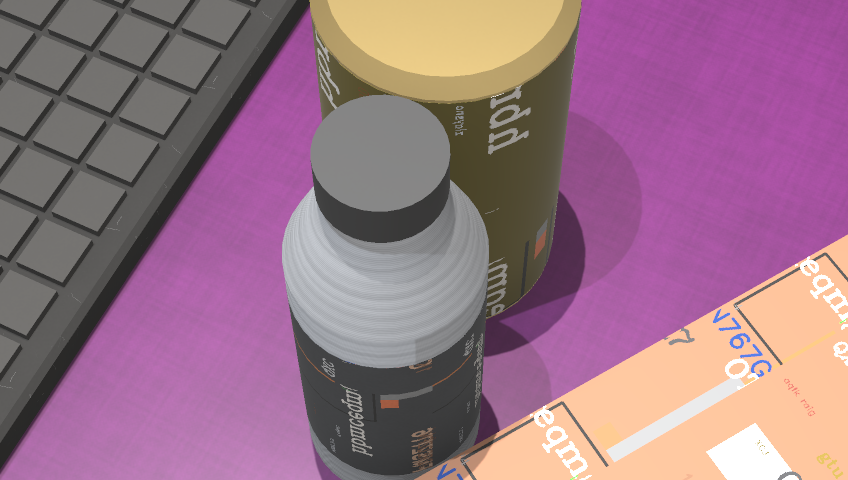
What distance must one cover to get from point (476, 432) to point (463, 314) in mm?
89

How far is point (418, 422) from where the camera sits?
41.2 centimetres

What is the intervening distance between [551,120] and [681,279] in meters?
0.101

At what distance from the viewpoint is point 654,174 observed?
0.506 metres

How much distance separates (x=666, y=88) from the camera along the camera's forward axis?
0.522 metres

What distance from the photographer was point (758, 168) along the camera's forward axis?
0.507m

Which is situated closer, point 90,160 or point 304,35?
point 90,160

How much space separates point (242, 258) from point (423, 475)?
0.097 meters

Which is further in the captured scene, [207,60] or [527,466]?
[207,60]

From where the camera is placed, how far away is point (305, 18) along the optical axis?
538mm

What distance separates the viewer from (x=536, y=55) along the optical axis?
380mm

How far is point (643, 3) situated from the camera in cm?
54.0

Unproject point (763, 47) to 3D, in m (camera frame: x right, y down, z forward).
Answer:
(0.111, -0.063, 0.530)

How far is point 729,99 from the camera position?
1.706 ft

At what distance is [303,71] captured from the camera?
0.527 metres

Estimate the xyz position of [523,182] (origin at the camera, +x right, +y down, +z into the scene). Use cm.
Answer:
(2.6, -1.5, 42.0)

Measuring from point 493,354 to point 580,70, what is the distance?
0.351 feet

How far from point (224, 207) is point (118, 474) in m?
0.091

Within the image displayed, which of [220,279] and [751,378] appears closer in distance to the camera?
[751,378]

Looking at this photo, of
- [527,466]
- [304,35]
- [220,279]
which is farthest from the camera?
[304,35]

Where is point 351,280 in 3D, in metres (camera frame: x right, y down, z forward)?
(-0.016, 0.009, 0.362)

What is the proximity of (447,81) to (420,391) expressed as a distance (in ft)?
0.253

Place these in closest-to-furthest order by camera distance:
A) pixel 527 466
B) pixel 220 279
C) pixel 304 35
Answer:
pixel 527 466, pixel 220 279, pixel 304 35
